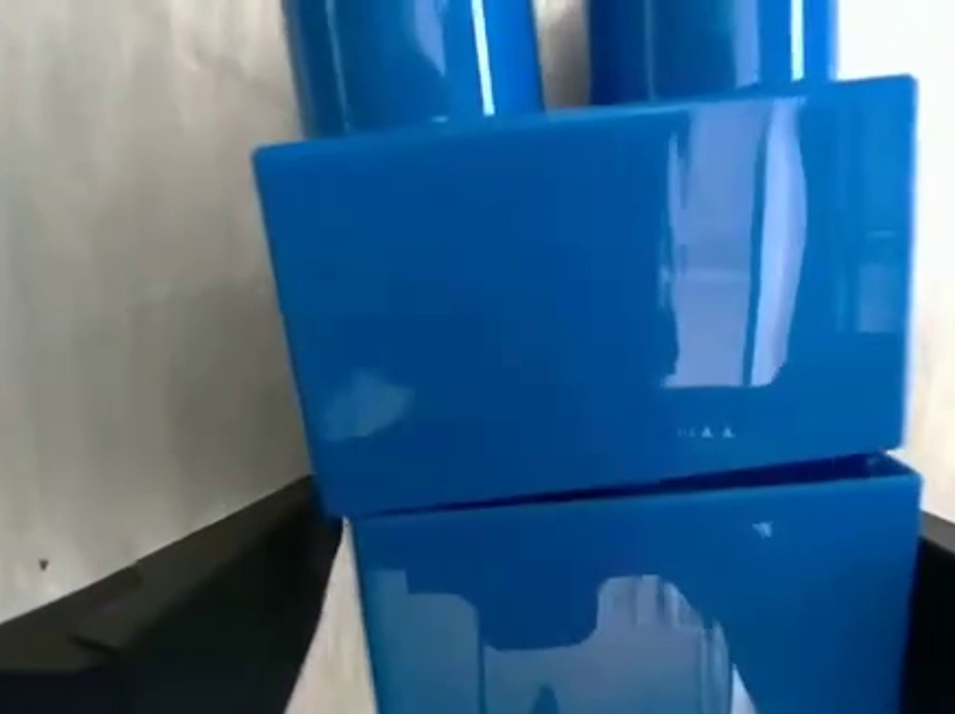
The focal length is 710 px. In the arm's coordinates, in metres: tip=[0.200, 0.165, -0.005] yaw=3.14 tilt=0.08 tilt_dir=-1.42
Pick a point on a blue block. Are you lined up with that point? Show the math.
Blue block: pixel (588, 415)
Going straight down, the gripper lands at: (585, 517)
Offset right in the picture ≈ -0.003 m
Offset up in the picture ≈ 0.025 m
Picture right, in the arm's axes = (cos(yaw), sin(yaw)) = (cos(3.14), sin(3.14)) = (-1.000, 0.002)
Picture up, in the arm's axes = (-sin(yaw), cos(yaw)) = (-0.002, -1.000)
Move = offset right · picture right + offset up · picture up = -0.003 · (-1.000, 0.002) + 0.025 · (-0.002, -1.000) = (0.003, -0.025) m
Target = tip + move = (0.200, 0.165) + (0.003, -0.025) = (0.203, 0.140) m
Distance to move = √(0.003² + (-0.025)²) = 0.025 m
Lined up (within 0.02 m)? 0.025 ≥ 0.02, so no
